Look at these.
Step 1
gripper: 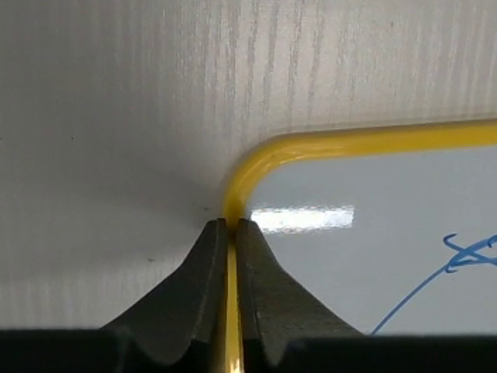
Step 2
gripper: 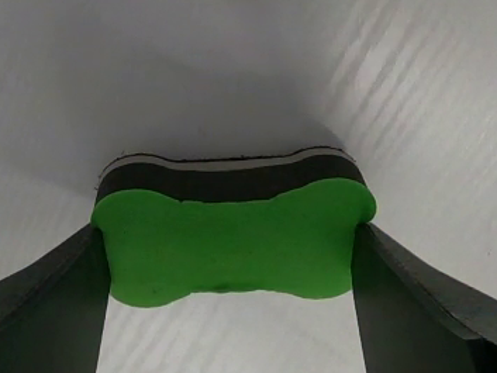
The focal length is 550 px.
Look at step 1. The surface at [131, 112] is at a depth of 0.141 m.
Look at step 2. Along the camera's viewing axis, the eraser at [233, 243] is 0.142 m out.
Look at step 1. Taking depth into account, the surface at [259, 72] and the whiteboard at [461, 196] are 0.076 m apart.
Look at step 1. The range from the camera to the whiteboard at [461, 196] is 0.172 m.
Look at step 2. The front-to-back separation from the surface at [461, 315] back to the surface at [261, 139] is 0.064 m.
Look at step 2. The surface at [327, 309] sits 0.181 m from the camera.
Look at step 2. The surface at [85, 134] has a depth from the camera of 0.146 m.
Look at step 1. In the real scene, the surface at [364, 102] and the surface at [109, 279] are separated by 0.087 m, point to point.
